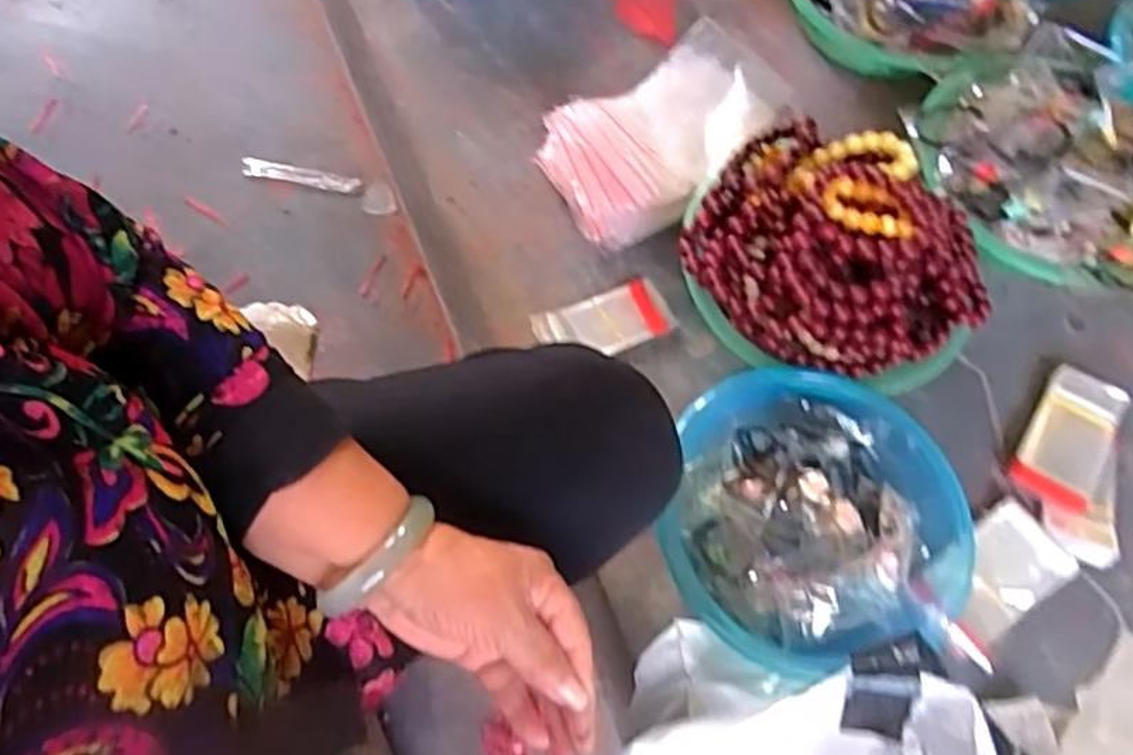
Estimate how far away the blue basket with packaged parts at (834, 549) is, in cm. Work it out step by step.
Opposite edges: (795, 369), (795, 692)
True span ~ 24.7 cm
Apparent span = 692 - 369 = 323 px
Focal length ~ 820 px
Distance from the camera = focal length * true span / apparent span = 820 * 24.7 / 323 = 62.7 cm
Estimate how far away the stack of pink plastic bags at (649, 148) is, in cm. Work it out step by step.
Opposite edges: (560, 197), (768, 64)
True span ~ 24.0 cm
Apparent span = sqrt((768 - 560)**2 + (197 - 64)**2) = 247 px
Distance from the camera = focal length * true span / apparent span = 820 * 24.0 / 247 = 79.7 cm
